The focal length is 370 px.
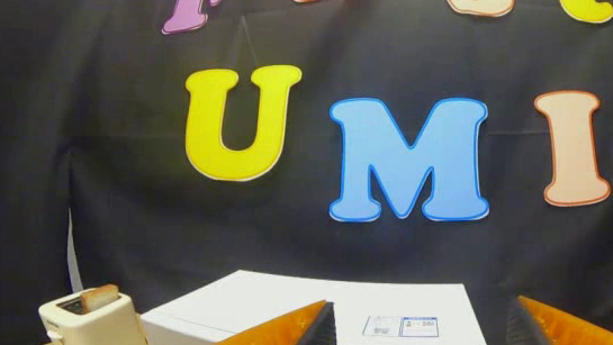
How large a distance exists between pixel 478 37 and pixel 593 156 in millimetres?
415

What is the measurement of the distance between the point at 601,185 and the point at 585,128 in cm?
15.2

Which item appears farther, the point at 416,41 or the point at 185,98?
the point at 185,98

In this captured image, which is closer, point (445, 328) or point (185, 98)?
point (445, 328)

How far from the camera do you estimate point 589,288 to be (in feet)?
1.899

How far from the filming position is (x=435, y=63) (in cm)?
75.5

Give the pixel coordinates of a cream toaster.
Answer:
(91, 329)

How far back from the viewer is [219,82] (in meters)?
0.926

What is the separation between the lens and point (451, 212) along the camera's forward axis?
71.2cm

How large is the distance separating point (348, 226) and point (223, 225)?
0.306 m

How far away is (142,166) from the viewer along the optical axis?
37.58 inches

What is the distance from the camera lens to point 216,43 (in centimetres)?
95.4

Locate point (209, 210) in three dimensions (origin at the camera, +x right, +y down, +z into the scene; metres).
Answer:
(-0.243, 0.106, 0.887)

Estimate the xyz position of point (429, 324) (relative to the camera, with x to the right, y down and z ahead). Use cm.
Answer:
(12.6, 20.1, 37.0)

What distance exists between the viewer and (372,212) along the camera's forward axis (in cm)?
76.7

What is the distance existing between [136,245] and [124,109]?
437 millimetres

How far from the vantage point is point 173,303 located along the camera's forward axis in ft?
1.469

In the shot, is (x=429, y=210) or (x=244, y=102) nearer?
(x=429, y=210)
